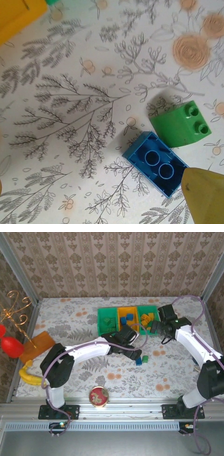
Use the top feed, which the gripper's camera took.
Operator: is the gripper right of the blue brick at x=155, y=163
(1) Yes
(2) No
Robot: (2)
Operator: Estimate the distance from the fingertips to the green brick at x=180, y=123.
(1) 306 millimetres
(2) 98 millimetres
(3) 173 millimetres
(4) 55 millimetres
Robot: (2)
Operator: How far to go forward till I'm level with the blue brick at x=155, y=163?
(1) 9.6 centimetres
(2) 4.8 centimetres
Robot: (2)
